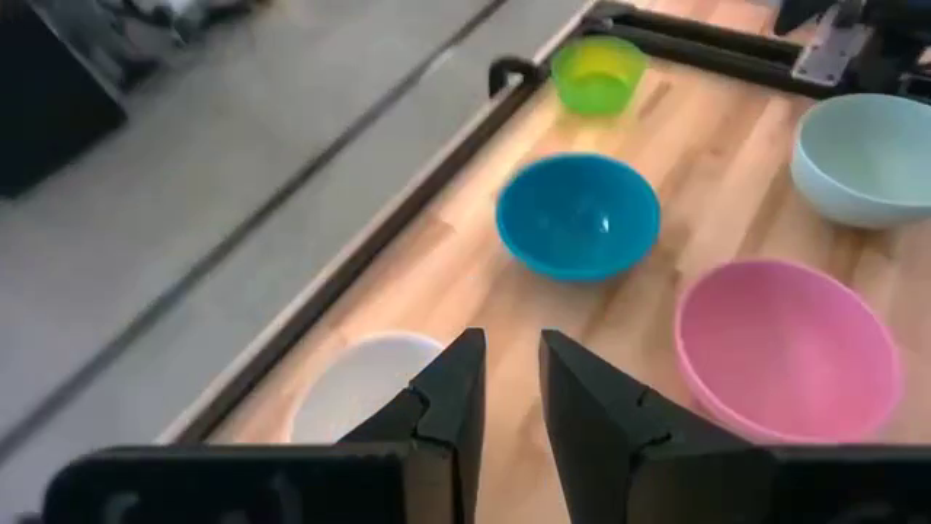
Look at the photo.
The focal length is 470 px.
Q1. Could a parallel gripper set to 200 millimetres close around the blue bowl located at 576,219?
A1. yes

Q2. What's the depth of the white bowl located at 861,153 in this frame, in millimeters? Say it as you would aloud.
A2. four hundred eighty-eight millimetres

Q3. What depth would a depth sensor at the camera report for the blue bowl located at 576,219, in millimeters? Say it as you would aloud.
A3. five hundred twelve millimetres

